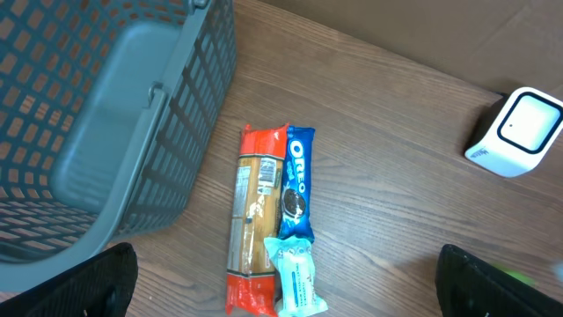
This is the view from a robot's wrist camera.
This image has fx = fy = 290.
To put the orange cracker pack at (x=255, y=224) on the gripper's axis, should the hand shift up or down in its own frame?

In the gripper's own frame, the vertical direction toward the orange cracker pack at (x=255, y=224) is down.

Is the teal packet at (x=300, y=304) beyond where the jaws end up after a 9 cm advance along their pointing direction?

Yes

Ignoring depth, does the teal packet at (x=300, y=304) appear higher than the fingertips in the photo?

No.

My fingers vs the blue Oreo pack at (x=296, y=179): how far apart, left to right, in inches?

Roughly 0.9 in to the right for the blue Oreo pack at (x=296, y=179).

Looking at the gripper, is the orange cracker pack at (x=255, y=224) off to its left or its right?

Pretty sure it's left.

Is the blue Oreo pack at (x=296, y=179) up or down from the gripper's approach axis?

In the gripper's own frame, the vertical direction toward the blue Oreo pack at (x=296, y=179) is down.

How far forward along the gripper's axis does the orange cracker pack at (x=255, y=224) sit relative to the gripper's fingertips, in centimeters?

I'd say 27.3 cm.

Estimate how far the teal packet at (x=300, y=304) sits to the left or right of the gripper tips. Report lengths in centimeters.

Roughly 2.6 cm to the right.

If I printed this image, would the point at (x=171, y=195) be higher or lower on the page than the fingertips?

The point at (x=171, y=195) is higher in the image.

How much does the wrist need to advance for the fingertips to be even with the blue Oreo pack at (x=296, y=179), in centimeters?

Estimated 33.1 cm.

